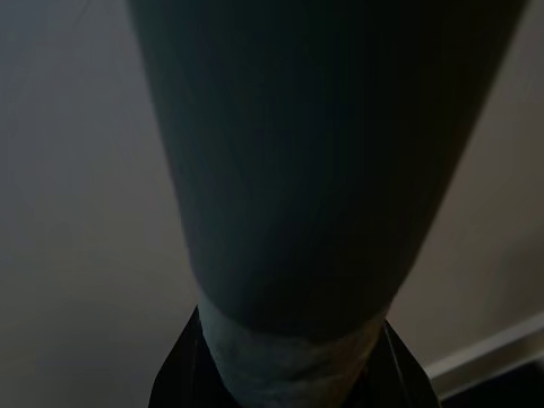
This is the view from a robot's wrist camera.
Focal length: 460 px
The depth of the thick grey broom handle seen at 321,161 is 0.056 metres.
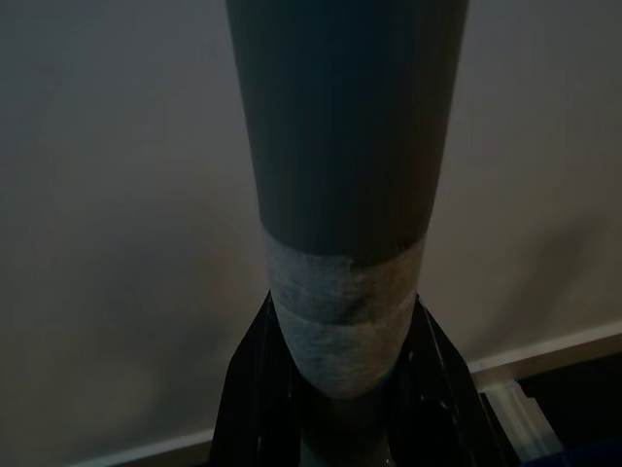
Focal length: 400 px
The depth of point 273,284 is 0.063 metres.
